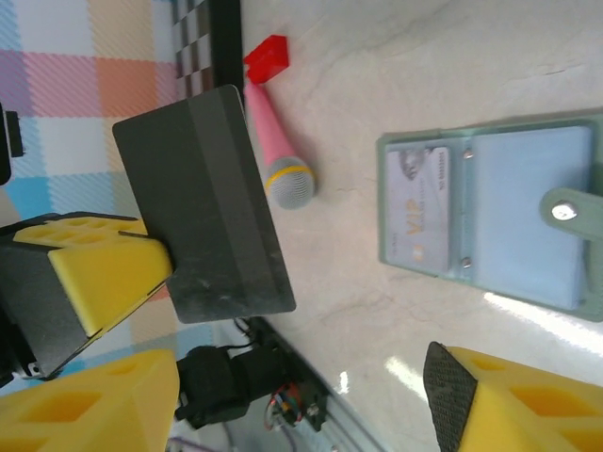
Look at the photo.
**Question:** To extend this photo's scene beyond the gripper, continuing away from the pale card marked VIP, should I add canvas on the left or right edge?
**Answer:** left

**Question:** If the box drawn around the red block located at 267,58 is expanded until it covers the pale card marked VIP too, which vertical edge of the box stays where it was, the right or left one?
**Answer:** left

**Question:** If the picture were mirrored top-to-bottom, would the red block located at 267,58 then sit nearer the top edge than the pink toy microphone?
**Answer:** no

